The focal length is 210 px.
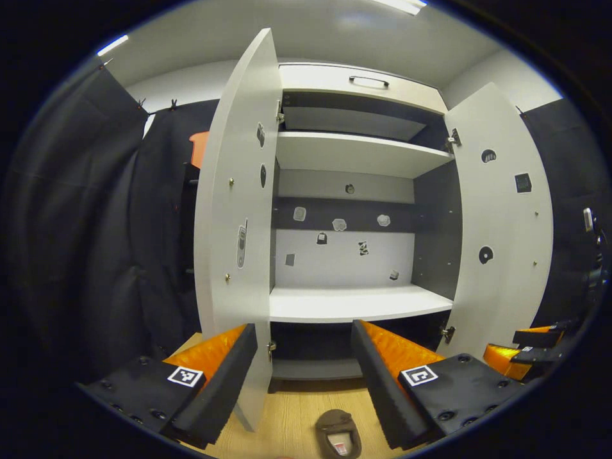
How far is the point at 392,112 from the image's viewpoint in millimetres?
505

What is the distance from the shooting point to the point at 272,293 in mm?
575

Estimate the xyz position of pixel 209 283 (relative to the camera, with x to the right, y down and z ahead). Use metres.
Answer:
(-0.076, 0.048, 0.144)

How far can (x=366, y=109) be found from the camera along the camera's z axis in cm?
51.5

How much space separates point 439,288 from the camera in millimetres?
507

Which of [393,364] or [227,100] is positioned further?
[227,100]

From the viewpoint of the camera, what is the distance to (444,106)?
16.86 inches

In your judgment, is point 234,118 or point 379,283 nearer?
point 234,118

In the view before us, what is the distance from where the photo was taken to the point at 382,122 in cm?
58.6

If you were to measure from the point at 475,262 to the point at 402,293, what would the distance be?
26.7 centimetres

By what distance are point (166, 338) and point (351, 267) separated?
1053mm

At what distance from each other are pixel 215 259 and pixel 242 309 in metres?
0.104

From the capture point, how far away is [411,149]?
456 millimetres

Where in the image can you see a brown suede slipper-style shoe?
(338, 434)

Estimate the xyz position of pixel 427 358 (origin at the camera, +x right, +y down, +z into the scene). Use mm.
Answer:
(67, 79, 76)

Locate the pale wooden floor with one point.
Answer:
(291,415)

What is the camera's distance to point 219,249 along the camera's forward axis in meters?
0.166

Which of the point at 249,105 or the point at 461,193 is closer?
the point at 249,105

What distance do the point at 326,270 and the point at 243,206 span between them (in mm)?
529
